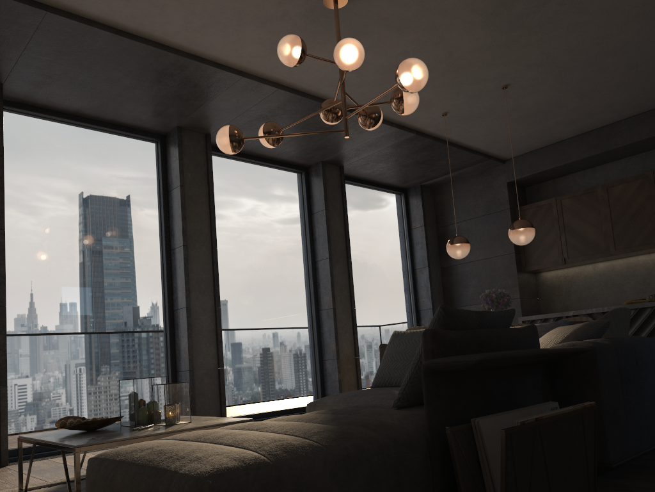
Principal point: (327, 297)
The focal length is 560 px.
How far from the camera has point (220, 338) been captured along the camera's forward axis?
5601 millimetres

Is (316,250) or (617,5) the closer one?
(617,5)

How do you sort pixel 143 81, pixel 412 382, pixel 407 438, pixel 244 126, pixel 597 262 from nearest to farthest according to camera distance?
pixel 407 438
pixel 412 382
pixel 143 81
pixel 244 126
pixel 597 262

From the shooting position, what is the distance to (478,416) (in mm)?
2119

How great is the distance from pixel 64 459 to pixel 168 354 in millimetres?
2986

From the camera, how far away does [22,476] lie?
3.08 m

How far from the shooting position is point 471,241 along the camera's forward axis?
7889mm

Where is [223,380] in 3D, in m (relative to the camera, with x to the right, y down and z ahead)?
(-1.02, 0.81, 5.56)

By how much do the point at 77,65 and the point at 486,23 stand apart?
3166 mm

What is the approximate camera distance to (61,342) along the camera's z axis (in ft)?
16.0

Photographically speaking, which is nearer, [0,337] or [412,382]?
[412,382]

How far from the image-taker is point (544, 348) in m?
2.20

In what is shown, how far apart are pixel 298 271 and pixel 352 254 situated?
3.22ft

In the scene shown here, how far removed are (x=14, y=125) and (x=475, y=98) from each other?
4.26 meters

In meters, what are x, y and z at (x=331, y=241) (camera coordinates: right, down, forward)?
(0.05, -0.69, 6.85)

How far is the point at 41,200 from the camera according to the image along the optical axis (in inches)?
194

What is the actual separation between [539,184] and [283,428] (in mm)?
6784

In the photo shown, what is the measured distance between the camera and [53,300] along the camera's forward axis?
16.0 ft

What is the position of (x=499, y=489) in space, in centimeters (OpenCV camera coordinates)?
(56, 63, 186)

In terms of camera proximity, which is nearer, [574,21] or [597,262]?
[574,21]

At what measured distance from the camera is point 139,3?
3776mm

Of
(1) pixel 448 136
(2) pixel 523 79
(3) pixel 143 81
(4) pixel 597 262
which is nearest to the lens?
(3) pixel 143 81

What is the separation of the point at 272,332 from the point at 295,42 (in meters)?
3.54
